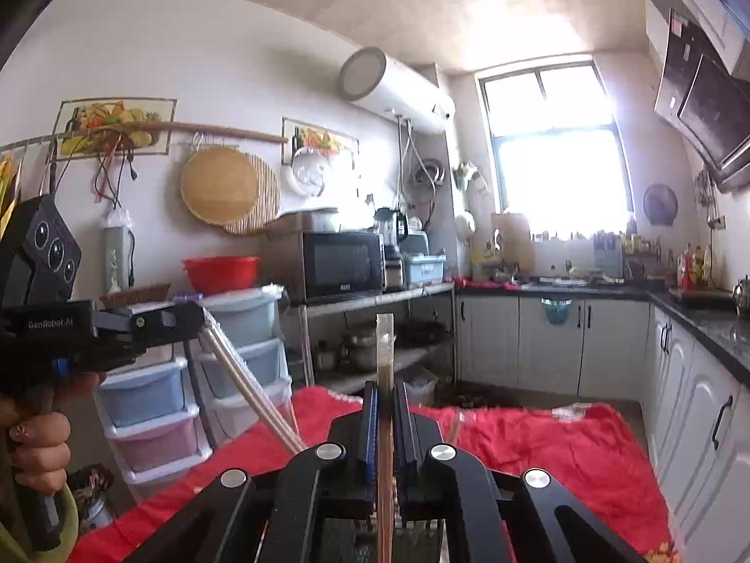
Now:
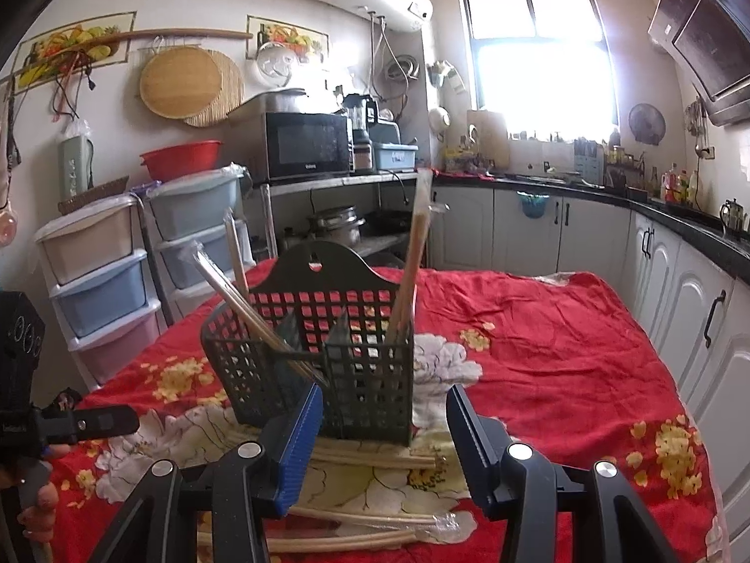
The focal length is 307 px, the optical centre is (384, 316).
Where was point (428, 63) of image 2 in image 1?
[453, 166]
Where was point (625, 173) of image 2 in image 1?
[643, 261]
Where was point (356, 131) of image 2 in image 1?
[387, 246]
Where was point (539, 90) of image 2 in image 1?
[558, 186]
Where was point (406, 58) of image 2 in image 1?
[432, 162]
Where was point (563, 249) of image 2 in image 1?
[585, 353]
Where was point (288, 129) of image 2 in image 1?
[324, 248]
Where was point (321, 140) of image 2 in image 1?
[355, 259]
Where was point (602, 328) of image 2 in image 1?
[608, 467]
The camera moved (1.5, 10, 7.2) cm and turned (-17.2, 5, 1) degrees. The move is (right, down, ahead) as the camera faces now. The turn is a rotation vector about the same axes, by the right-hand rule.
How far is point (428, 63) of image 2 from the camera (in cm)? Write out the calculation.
Match in image 1: (453, 166)
Lens distortion: too large to triangulate
Estimated depth ≈ 163.8 cm
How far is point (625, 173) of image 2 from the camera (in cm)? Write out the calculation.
Match in image 1: (643, 261)
Lens distortion: too large to triangulate
Estimated depth ≈ 135.7 cm
